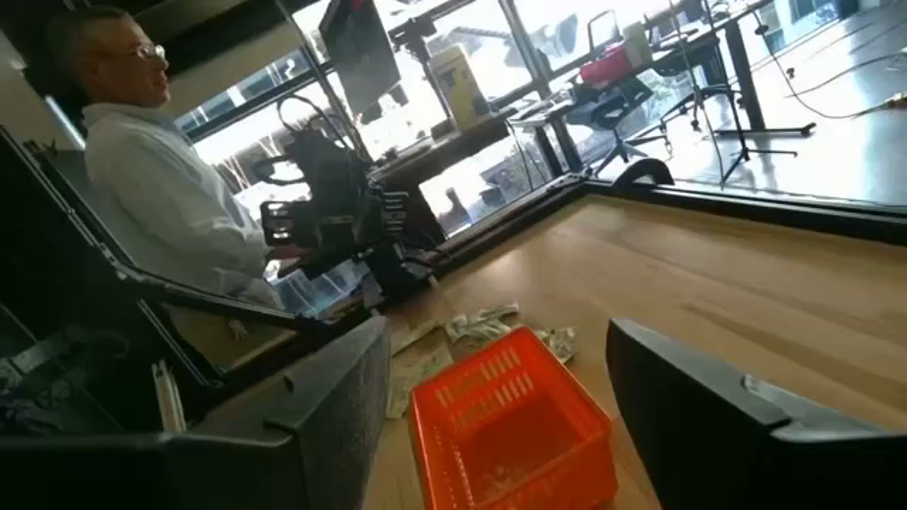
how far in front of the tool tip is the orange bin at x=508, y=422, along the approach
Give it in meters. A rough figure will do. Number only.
0.20
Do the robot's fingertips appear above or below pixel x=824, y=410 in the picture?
above
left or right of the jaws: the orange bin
right
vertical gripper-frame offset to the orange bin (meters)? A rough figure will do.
down 0.20
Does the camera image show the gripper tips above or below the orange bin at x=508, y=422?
above
